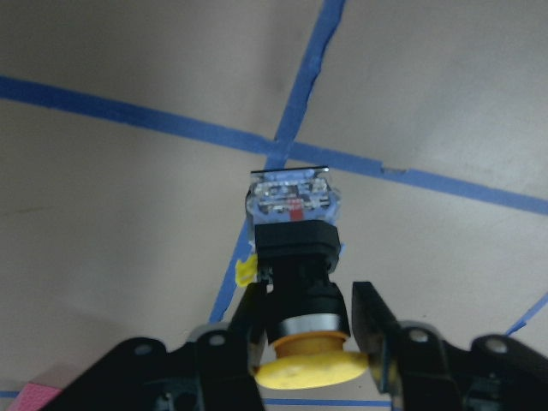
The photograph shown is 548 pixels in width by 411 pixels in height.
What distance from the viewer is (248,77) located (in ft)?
0.57

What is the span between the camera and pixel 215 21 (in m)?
0.16

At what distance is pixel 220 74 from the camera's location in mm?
172

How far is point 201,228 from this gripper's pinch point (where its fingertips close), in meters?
0.09

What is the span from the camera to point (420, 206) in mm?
237

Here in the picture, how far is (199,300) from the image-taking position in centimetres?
26.2

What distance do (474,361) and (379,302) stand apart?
0.122 ft

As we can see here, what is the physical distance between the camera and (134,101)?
17.4cm

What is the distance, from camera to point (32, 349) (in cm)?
26.9

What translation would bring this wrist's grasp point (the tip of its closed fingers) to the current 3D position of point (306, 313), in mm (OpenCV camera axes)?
(-3, -3, -29)

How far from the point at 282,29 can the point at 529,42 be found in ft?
0.38

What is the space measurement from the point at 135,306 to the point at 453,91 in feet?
0.73

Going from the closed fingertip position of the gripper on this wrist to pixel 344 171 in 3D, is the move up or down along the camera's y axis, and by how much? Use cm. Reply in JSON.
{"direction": "up", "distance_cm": 5.6}

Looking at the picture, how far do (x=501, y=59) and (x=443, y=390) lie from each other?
16.4 cm

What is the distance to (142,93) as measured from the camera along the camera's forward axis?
0.17m

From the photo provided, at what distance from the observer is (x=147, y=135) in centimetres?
18.5

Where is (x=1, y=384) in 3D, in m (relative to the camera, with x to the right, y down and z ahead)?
(-0.203, 0.131, 0.289)

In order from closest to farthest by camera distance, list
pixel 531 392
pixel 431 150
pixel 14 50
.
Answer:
pixel 531 392, pixel 14 50, pixel 431 150

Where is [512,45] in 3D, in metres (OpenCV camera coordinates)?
(0.106, -0.073, 0.183)

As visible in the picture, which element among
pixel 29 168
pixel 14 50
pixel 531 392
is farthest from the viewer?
pixel 29 168

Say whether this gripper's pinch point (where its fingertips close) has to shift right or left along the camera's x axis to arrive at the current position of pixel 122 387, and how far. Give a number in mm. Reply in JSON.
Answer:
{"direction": "left", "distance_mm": 48}

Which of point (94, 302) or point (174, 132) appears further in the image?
point (94, 302)

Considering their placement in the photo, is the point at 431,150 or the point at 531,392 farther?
the point at 431,150

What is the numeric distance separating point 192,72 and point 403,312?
0.23m

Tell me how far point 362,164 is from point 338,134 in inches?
0.95

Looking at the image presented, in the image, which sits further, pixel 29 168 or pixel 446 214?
pixel 446 214

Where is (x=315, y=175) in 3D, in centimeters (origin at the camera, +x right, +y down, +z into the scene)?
(1.4, -1.2, 16.2)
